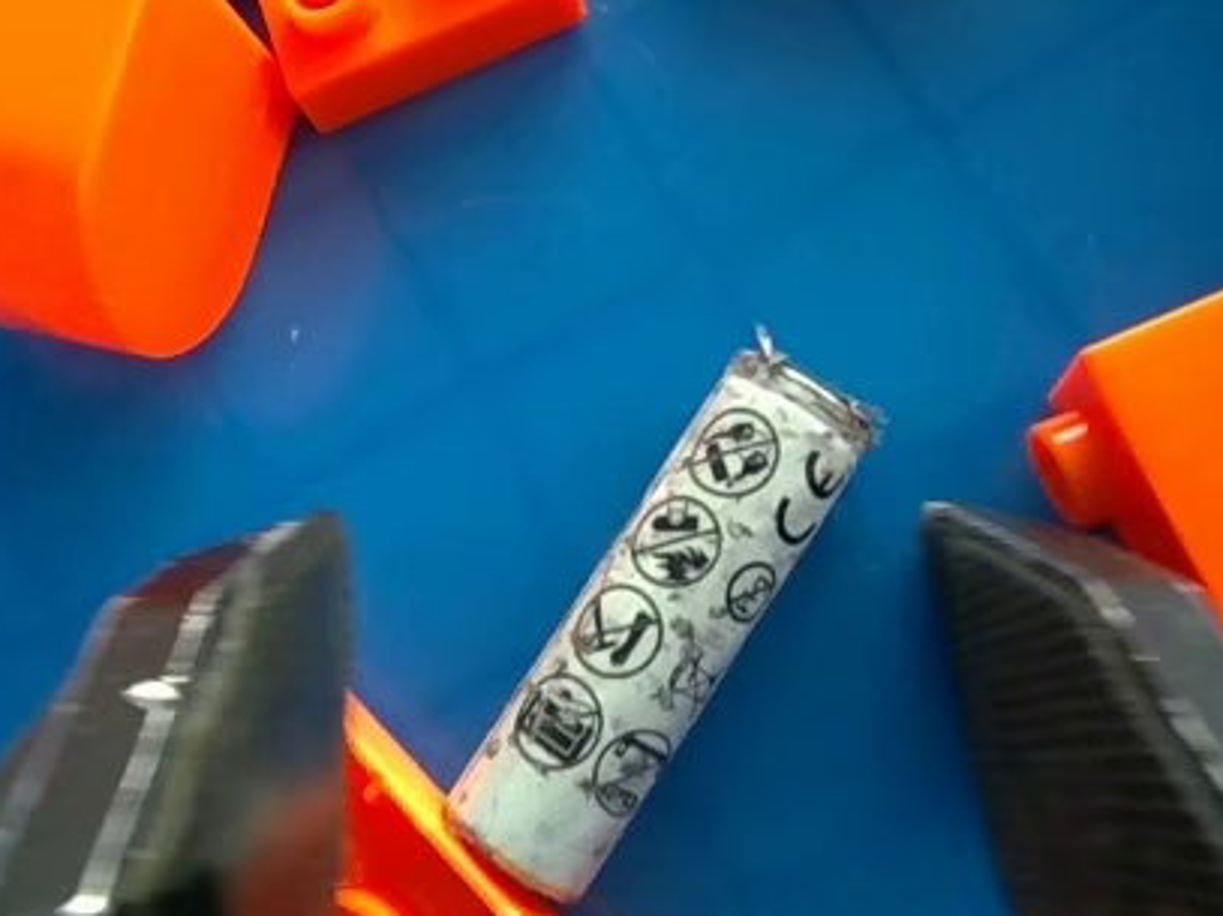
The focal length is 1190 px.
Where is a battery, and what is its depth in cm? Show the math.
Pixel: (662, 626)
Opposite edges: (502, 866), (818, 380)
Span in pixels = √((818 − 502)² + (866 − 380)²) = 580 px
True span ≈ 4.7 cm
Distance from the camera = focal length × true span ÷ span in pixels = 1190 × 4.7 ÷ 580 = 9.6 cm
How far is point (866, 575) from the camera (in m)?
0.10
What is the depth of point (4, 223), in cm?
10.1
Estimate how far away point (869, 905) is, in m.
0.10
